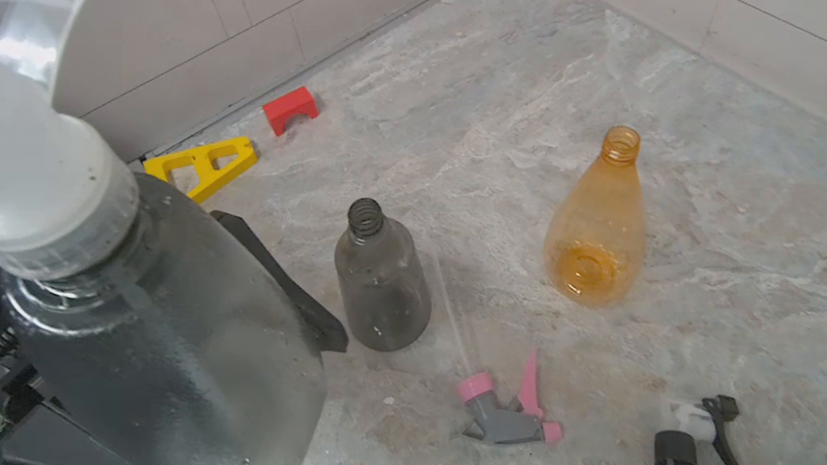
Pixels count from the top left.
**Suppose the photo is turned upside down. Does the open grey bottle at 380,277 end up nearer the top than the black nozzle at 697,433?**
no

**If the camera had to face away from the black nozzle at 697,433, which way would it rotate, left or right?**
left

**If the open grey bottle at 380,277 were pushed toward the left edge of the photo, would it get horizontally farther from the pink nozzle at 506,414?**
yes

